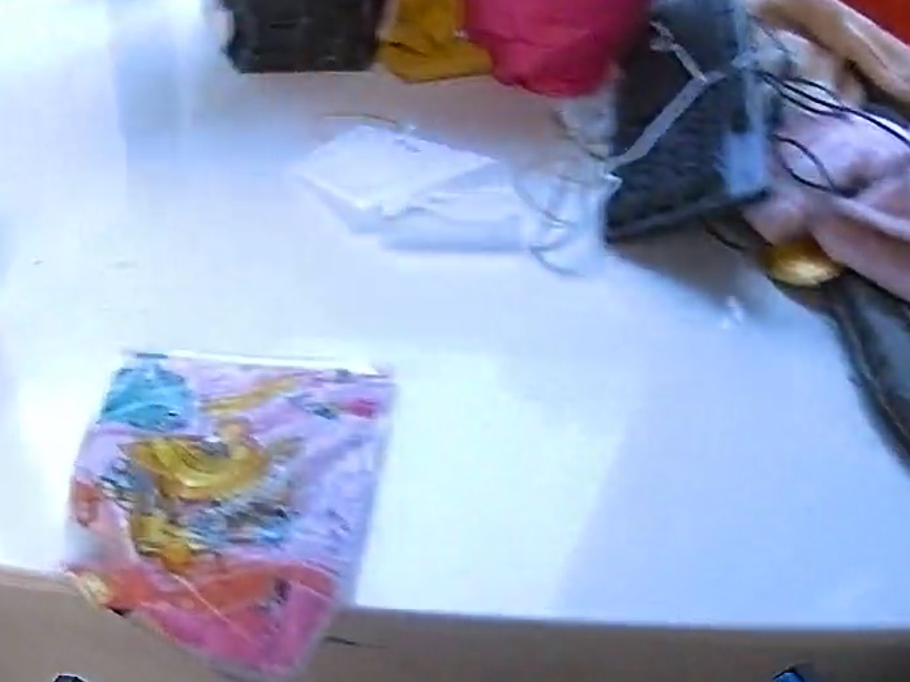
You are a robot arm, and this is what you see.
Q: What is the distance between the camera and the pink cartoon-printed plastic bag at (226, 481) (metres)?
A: approximately 0.362 m
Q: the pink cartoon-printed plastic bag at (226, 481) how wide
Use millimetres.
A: approximately 136 mm
